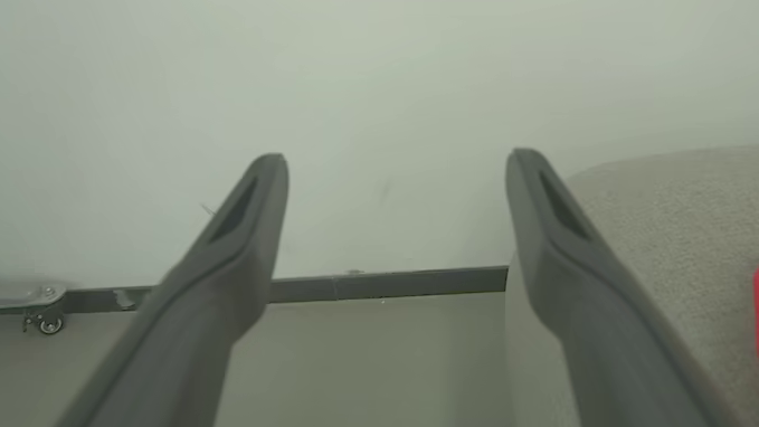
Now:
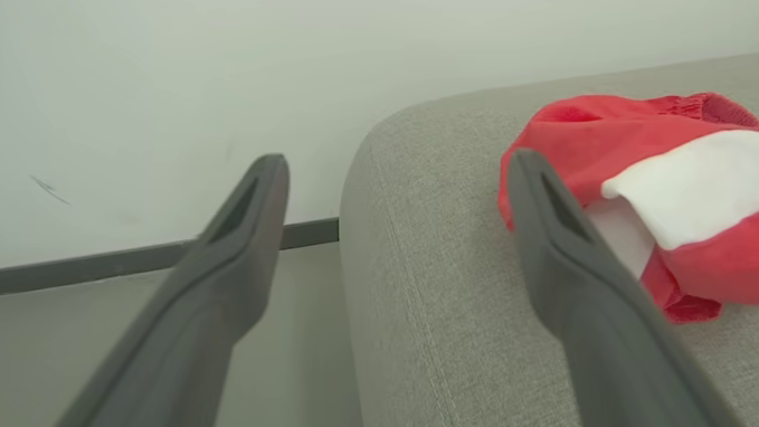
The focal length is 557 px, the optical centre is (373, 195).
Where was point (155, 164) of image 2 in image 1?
[312, 200]
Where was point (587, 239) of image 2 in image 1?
on the gripper
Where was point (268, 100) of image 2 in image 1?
[430, 140]
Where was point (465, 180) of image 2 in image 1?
[687, 286]
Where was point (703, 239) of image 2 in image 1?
out of view
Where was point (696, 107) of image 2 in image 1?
out of view
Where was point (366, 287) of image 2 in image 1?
[543, 400]
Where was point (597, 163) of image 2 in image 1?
out of view
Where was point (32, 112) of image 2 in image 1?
[204, 144]
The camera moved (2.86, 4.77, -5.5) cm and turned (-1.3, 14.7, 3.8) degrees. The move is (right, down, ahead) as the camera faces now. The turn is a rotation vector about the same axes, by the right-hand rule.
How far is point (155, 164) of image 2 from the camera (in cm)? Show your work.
Same point in image 1: (312, 200)
Lens distortion: small
Corrected for the turn = (312, 200) rotated by (1.3, -14.7, -3.8) degrees = (160, 196)
Disparity in y = 196 - 164 = 32 px
Pixels from centre = 196 - 195 = 1 px
Depth = (focal length × move down - pixels from centre × move ahead) / disparity = (557 × 4.77 - 1 × (-5.5)) / 32 = (2656.89 - (-5.5)) / 32 = 2662.39 / 32 = 83.2 cm
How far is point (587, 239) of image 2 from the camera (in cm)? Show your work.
Same point in image 1: it moves with the camera, so can't triangulate
Estimated depth ≈ 8.8 cm
